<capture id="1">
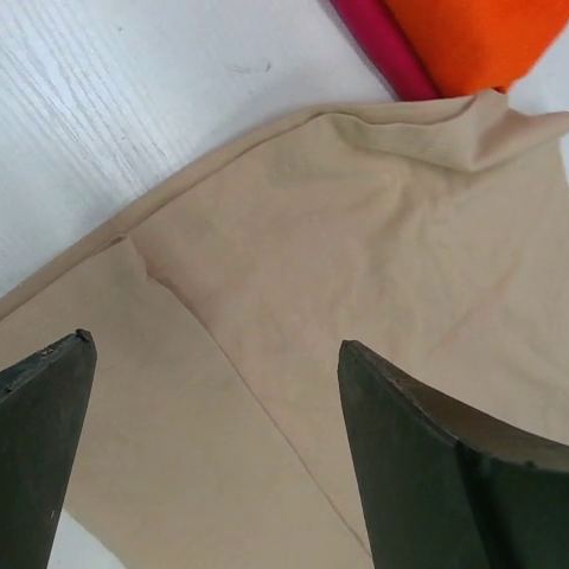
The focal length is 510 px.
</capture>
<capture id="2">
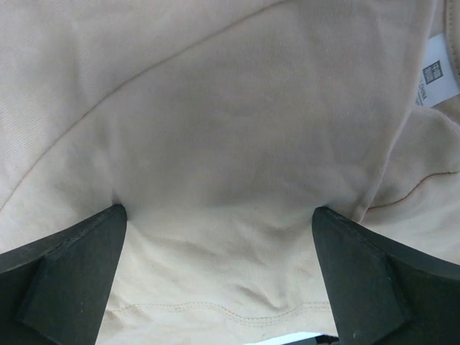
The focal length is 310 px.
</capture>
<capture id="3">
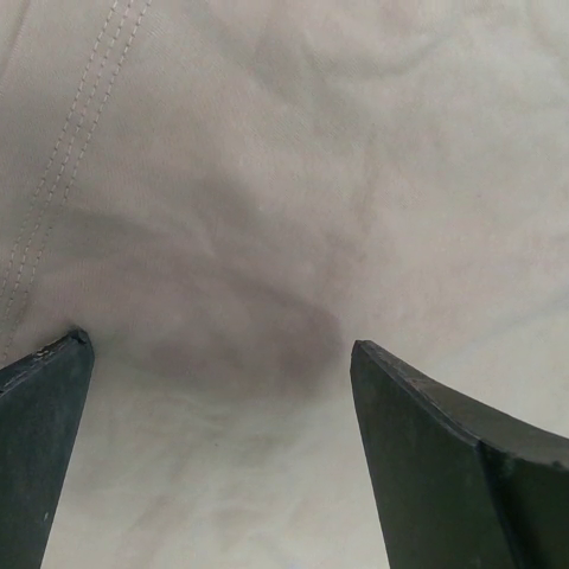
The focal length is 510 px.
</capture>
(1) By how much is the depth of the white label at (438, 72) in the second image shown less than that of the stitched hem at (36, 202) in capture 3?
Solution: 3 cm
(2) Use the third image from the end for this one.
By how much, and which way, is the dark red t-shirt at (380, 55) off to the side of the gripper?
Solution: 8 cm to the right
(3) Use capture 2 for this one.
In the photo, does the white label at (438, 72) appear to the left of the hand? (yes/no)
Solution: No
